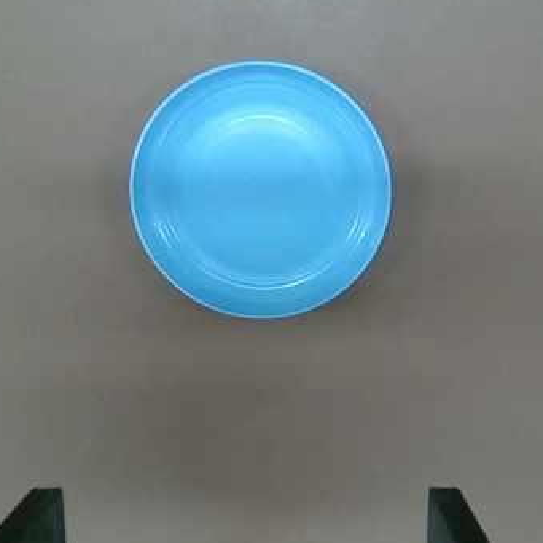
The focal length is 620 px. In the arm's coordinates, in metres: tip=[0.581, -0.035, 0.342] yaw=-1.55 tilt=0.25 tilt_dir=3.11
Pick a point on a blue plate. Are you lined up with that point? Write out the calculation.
Blue plate: at (258, 190)
Where the gripper would land: (278, 202)
Gap right in the picture ≈ -0.015 m
Gap up in the picture ≈ 0.009 m
Picture right, in the arm's axes = (cos(yaw), sin(yaw)) = (cos(-1.55), sin(-1.55)) = (0.021, -1.000)
Picture up, in the arm's axes = (-sin(yaw), cos(yaw)) = (1.000, 0.021)
Move = gap right × picture right + gap up × picture up = -0.015 × (0.021, -1.000) + 0.009 × (1.000, 0.021) = (0.009, 0.015) m
Target = tip + move = (0.581, -0.035) + (0.009, 0.015) = (0.590, -0.020) m
Distance to move = √(0.009² + 0.015²) = 0.017 m
Lined up (within 0.02 m)? 0.017 < 0.02, so yes
